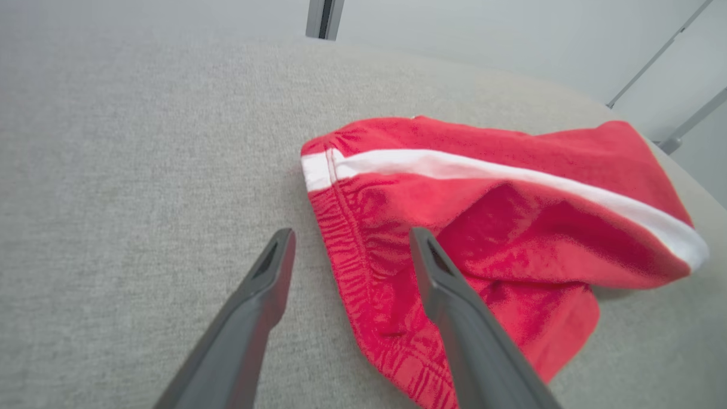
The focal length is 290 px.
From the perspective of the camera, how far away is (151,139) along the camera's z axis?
175 mm

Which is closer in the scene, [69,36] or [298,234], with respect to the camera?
[298,234]

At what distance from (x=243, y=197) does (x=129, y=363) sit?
9.1 centimetres

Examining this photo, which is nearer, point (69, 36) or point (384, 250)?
point (384, 250)

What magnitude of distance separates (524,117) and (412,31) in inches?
18.23

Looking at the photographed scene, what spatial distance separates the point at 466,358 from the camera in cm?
6.3

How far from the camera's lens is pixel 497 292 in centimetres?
16.4

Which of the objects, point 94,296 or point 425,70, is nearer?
point 94,296

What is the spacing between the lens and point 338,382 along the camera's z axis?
0.420ft

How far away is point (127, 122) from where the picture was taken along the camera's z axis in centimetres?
17.9

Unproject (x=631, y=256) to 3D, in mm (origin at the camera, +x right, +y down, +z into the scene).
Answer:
(153, 29, 162)

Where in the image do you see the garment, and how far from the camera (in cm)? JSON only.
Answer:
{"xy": [485, 226], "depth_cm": 15.3}

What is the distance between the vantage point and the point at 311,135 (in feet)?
0.71

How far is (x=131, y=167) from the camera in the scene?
0.16m

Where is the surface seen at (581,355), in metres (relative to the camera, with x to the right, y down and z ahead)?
(0.135, 0.093, 0.174)

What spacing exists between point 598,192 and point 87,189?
26.7 cm

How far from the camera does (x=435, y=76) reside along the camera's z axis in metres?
0.37

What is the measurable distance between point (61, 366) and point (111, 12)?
2.153ft
